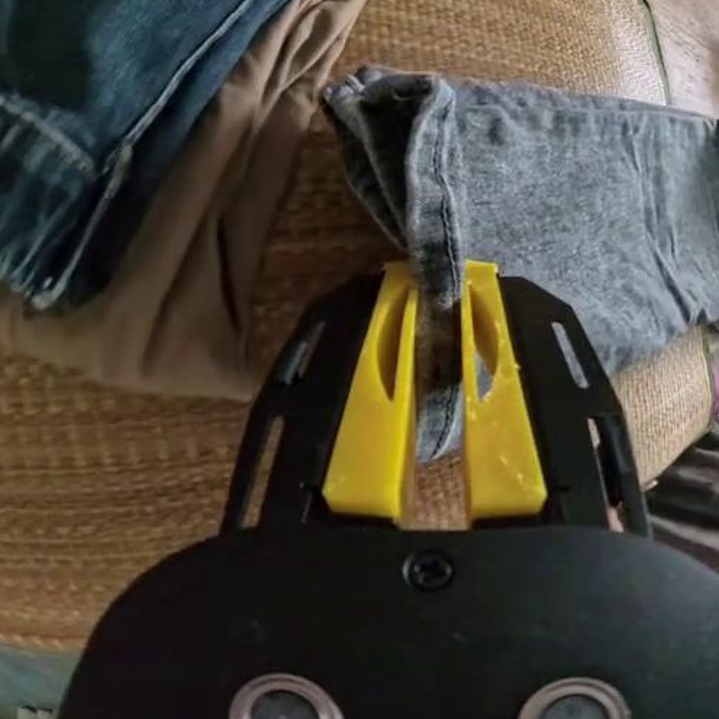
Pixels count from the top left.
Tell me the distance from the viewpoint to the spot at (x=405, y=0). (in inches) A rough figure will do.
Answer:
Depth: 10 inches.
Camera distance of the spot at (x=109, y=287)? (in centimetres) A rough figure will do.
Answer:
It's about 18 centimetres away.
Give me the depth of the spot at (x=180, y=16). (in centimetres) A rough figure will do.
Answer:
The camera is 13 centimetres from the spot at (x=180, y=16).
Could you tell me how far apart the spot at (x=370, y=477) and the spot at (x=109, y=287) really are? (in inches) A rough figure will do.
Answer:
About 7 inches apart.
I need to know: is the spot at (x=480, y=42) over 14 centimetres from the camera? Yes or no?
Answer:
yes
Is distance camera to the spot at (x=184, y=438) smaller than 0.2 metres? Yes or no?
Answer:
no
